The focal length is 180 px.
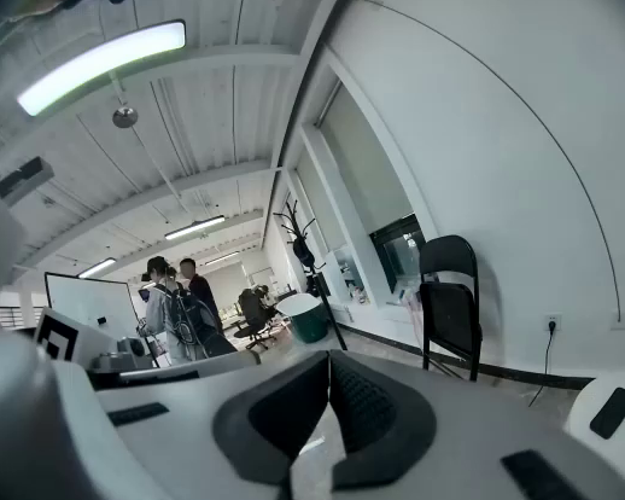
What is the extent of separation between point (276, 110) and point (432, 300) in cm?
254.2

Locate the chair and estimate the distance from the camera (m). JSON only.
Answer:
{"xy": [453, 302], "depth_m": 0.782}

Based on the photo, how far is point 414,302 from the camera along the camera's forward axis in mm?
1261

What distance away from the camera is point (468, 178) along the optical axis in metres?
0.69

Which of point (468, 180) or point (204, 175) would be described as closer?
point (468, 180)

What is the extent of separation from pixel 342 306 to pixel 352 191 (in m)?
1.54

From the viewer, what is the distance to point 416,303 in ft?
4.12

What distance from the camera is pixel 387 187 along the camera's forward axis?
4.613ft

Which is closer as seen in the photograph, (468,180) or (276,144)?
(468,180)

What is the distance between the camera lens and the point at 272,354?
8.879 ft

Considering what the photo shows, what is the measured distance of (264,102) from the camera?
70.07 inches

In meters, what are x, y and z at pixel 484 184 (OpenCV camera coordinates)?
(0.790, -0.326, 0.627)

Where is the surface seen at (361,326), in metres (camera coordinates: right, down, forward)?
(0.611, 0.966, 2.127)

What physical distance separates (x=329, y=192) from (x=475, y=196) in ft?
4.44

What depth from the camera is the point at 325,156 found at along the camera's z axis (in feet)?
6.29

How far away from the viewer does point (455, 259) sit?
2.512 ft

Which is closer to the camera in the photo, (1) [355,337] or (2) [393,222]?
(2) [393,222]

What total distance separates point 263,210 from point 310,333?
3.21m
